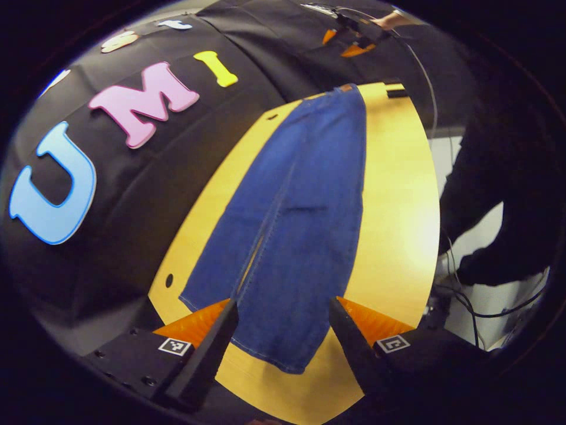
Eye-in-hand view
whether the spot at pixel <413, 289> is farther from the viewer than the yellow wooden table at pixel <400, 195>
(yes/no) No
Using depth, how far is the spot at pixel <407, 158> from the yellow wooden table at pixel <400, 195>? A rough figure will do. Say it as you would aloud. Eleven centimetres
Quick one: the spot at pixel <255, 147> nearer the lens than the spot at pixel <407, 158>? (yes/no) No
